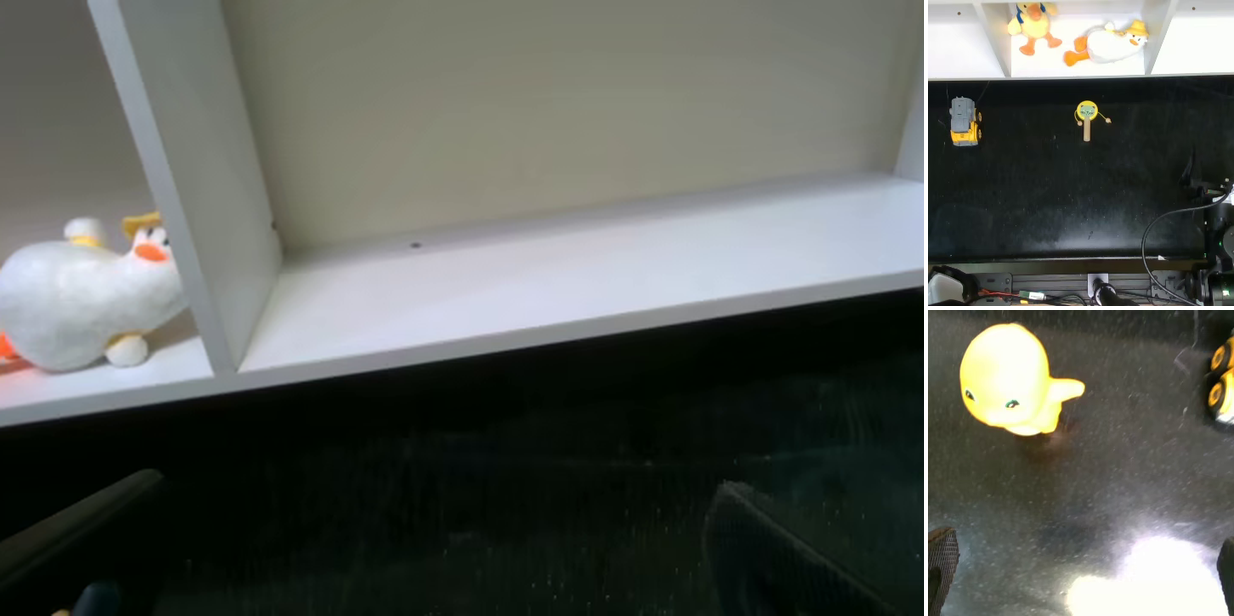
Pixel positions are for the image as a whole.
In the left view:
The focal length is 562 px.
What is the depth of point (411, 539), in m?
0.309
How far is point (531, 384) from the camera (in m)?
0.423
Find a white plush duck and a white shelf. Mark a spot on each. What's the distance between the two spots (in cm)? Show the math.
White plush duck: pixel (75, 308), depth ≈ 29.8 cm
White shelf: pixel (580, 276), depth ≈ 36.2 cm
Offset in the image plane ≈ 28.6 cm
Depth offset = 36.2 - 29.8 = 6.4 cm
Distance = √(offset in the image plane² + depth offset²) = √(28.6² + 6.4²) = 29.3 cm
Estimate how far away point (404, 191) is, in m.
0.434
